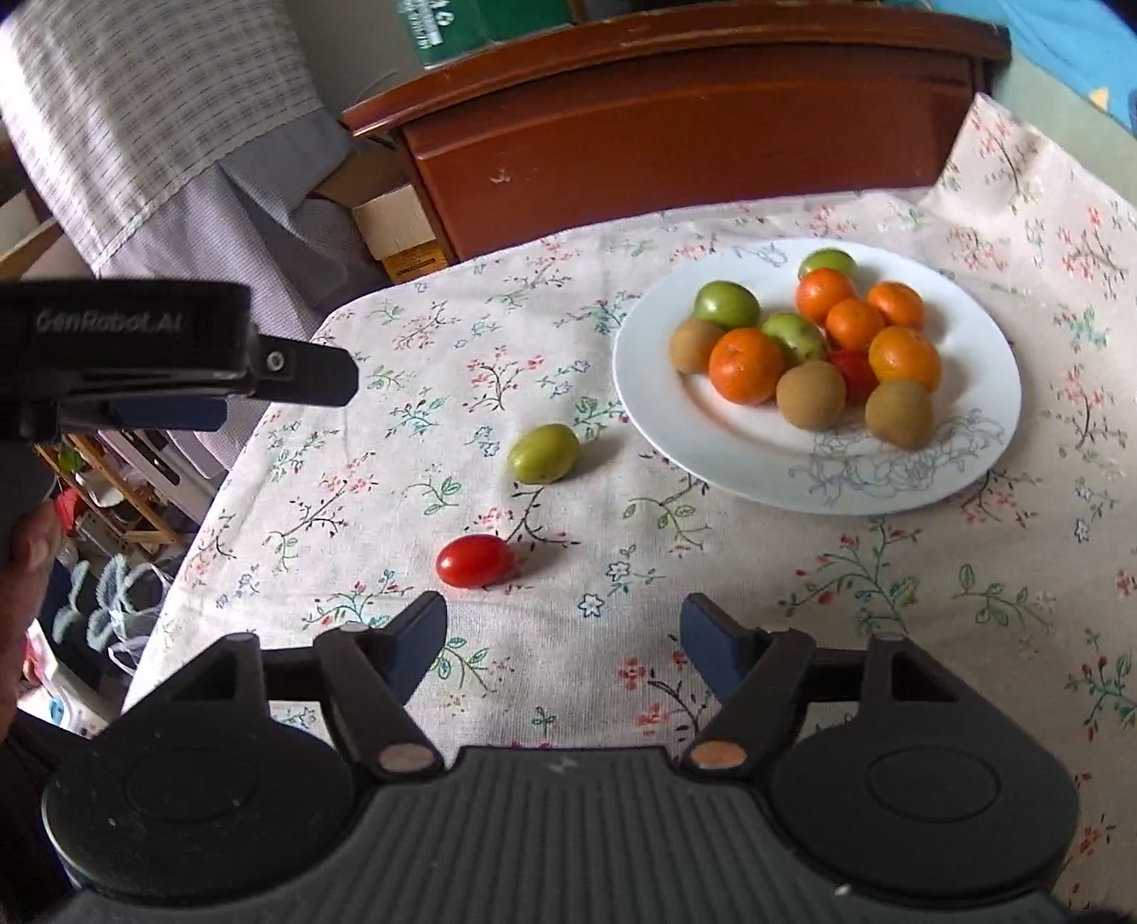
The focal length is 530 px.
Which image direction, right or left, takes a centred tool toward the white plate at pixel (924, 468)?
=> right
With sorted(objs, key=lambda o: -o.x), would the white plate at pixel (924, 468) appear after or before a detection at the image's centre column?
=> before
